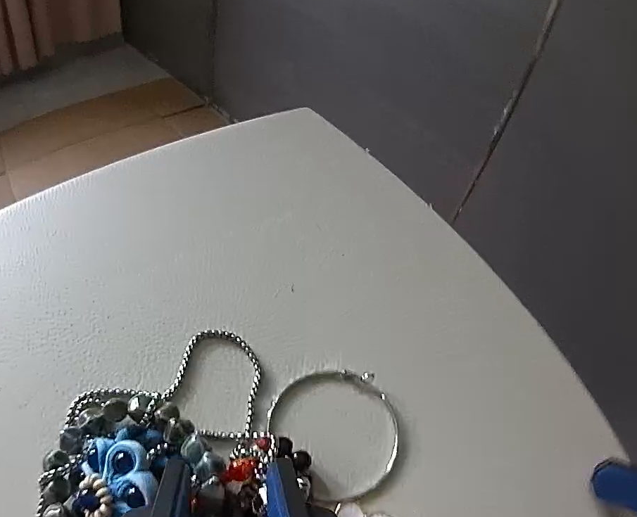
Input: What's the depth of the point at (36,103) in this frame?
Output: 103.2cm
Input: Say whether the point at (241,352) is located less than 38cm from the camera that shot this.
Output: yes
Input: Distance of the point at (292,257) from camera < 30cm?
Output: yes
